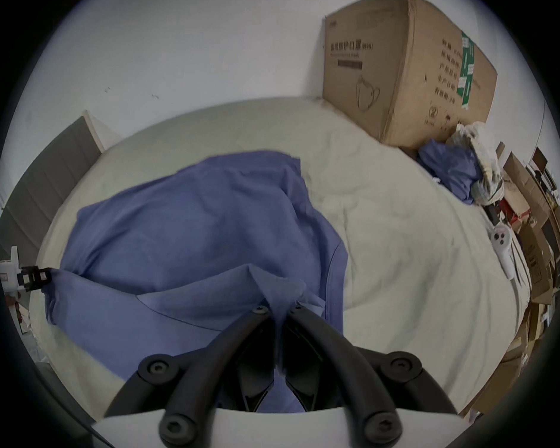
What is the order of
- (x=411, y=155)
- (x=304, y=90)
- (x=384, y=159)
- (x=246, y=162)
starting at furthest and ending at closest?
(x=304, y=90)
(x=411, y=155)
(x=384, y=159)
(x=246, y=162)

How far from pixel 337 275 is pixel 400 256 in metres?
0.102

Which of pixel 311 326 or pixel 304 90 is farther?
pixel 304 90

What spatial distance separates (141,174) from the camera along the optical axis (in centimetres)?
33.1

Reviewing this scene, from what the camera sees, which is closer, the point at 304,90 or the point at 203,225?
the point at 203,225

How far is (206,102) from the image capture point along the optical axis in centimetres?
70.6

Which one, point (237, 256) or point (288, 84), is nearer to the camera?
point (237, 256)

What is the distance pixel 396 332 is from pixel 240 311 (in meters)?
0.166

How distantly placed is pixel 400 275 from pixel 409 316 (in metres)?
0.052

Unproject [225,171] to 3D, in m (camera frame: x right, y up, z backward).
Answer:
(-0.083, 0.080, -0.241)

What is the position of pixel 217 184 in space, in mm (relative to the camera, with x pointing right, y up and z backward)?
(-92, 59, -234)

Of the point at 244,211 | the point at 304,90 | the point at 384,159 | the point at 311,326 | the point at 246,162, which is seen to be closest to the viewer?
the point at 311,326

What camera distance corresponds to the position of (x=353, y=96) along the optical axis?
45.6 centimetres

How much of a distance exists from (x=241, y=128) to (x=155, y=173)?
26.6cm

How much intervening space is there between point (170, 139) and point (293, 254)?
0.582m

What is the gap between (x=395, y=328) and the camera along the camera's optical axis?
0.130 metres

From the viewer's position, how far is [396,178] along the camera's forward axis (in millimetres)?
278

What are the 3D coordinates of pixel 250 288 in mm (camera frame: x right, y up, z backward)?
(-27, -59, -145)

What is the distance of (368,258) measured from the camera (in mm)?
184

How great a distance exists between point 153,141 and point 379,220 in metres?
0.755

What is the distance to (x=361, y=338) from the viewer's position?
0.427 feet

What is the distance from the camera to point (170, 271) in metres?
0.176

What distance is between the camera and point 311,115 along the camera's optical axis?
1.630ft
